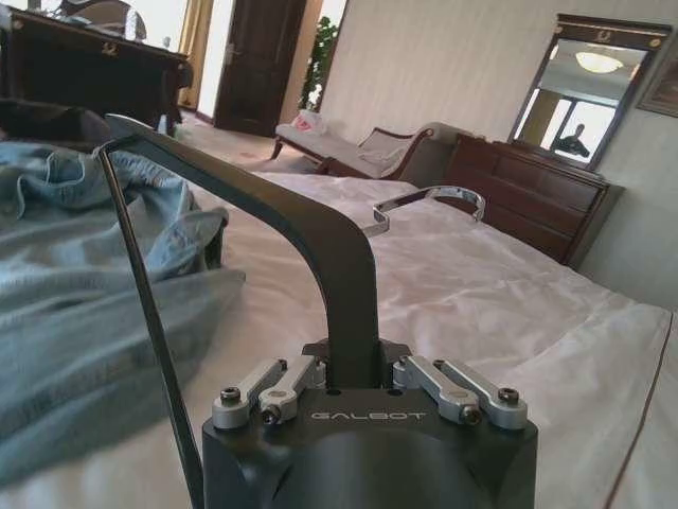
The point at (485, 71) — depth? 141.3 inches
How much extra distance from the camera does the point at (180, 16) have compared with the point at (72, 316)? 179.8 inches
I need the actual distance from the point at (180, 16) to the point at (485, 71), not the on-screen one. 148.6 inches
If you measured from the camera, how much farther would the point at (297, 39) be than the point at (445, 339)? 175.2 inches
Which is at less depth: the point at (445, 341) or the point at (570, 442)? the point at (570, 442)
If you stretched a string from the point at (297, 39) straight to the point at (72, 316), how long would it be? 216.5 inches
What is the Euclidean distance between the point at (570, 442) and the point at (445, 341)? 10.5 inches
